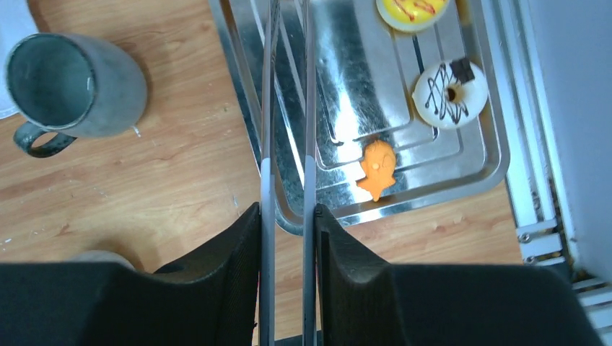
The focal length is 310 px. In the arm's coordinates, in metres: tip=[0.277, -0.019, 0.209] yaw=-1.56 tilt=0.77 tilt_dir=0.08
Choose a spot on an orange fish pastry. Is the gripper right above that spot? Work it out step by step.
Orange fish pastry: pixel (379, 161)
Spot straight below the gripper: (309, 170)
Offset right in the image ≈ 0.072 m
Offset up in the image ≈ 0.012 m
Image right, in the arm's axes = (cos(yaw), sin(yaw)) = (cos(-1.56), sin(-1.56)) = (0.011, -1.000)
Image up, in the arm's axes = (-sin(yaw), cos(yaw)) = (1.000, 0.011)
Move = offset right · image right + offset up · image up = 0.072 · (0.011, -1.000) + 0.012 · (1.000, 0.011) = (0.013, -0.072) m
Goal = tip + move = (0.277, -0.019) + (0.013, -0.072) = (0.290, -0.091) m
Distance to move = √(0.013² + (-0.072)²) = 0.073 m
Lined up (within 0.02 m)? 0.073 ≥ 0.02, so no
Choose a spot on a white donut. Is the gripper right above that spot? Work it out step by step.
White donut: pixel (449, 101)
Spot straight below the gripper: (309, 170)
Offset right in the image ≈ 0.145 m
Offset up in the image ≈ 0.074 m
Image right, in the arm's axes = (cos(yaw), sin(yaw)) = (cos(-1.56), sin(-1.56)) = (0.011, -1.000)
Image up, in the arm's axes = (-sin(yaw), cos(yaw)) = (1.000, 0.011)
Move = offset right · image right + offset up · image up = 0.145 · (0.011, -1.000) + 0.074 · (1.000, 0.011) = (0.076, -0.144) m
Goal = tip + move = (0.277, -0.019) + (0.076, -0.144) = (0.353, -0.163) m
Distance to move = √(0.076² + (-0.144)²) = 0.163 m
Lined up (within 0.02 m)? 0.163 ≥ 0.02, so no
